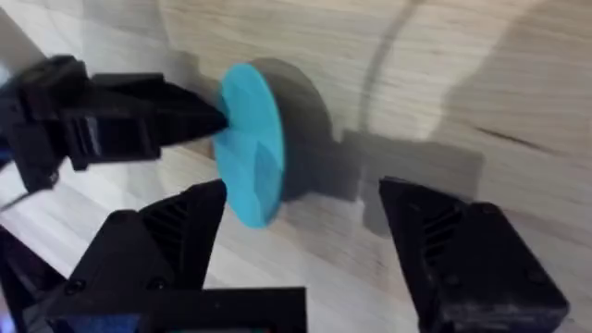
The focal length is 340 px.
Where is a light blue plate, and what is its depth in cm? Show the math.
Pixel: (250, 142)
Edge pixels: (241, 63), (256, 227)
Span in pixels = √((256 − 241)² + (227 − 63)²) = 165 px
Real span ≈ 11.4 cm
Depth = focal length × real span ÷ span in pixels = 340 × 11.4 ÷ 165 = 23.5 cm
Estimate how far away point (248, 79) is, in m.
0.23
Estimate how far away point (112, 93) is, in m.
0.22
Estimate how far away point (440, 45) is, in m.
0.18
